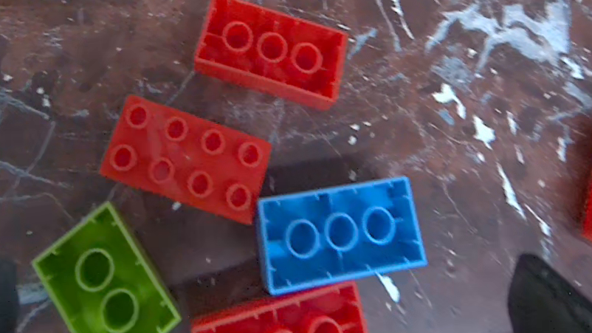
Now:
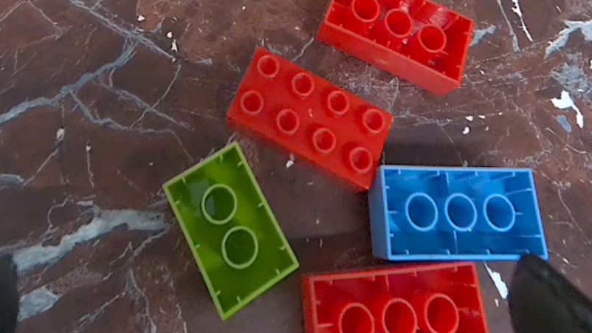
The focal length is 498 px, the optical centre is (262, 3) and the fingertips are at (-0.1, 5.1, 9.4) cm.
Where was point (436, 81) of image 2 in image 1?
[314, 100]
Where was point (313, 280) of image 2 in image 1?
[196, 331]
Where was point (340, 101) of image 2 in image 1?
[215, 140]
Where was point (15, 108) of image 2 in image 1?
out of view
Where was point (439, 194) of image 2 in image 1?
[320, 217]
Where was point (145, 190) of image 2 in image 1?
[24, 261]
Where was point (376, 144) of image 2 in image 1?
[255, 177]
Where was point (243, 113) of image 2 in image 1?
[115, 169]
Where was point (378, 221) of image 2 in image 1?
[262, 255]
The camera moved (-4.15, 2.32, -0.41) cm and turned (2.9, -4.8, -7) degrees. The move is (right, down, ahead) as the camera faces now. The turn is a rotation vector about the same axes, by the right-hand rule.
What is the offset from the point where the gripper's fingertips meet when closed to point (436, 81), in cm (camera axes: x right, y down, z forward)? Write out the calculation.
Same point in image 1: (314, 100)
Lens distortion: small
Corrected for the turn = (314, 100) rotated by (-2.9, 4.8, 7) degrees = (343, 136)
Shift in x = 343 - 436 = -93 px
Pixels from centre = 343 - 262 = 81 px
Depth = (focal length * move right - pixels from centre * move ahead) / shift = (498 * (-4.15) - 81 * (-0.41)) / (-93) = (-2066.7 - (-33.21)) / (-93) = -2033.49 / (-93) = 21.9 cm
Right of the camera ~ 7.6 cm
Down from the camera ~ 3.2 cm
Offset = (right, down, depth) - fingertips = (7.6, 3.2, 21.9) - (-0.1, 5.1, 9.4) = (7.7, -1.9, 12.5) cm
Between the fingers? no
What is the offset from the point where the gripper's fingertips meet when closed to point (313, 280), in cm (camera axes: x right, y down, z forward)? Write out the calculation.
Same point in image 1: (196, 331)
Lens distortion: small
Corrected for the turn = (196, 331) rotated by (-2.9, 4.8, 7) degrees = (195, 356)
Shift in x = 195 - 313 = -118 px
Pixels from centre = 195 - 262 = -67 px
Depth = (focal length * move right - pixels from centre * move ahead) / shift = (498 * (-4.15) - (-67) * (-0.41)) / (-118) = (-2066.7 - 27.47) / (-118) = -2094.17 / (-118) = 17.7 cm
Right of the camera ~ 1.8 cm
Down from the camera ~ 9.2 cm
Offset = (right, down, depth) - fingertips = (1.8, 9.2, 17.7) - (-0.1, 5.1, 9.4) = (1.9, 4.1, 8.3) cm
Between the fingers? no
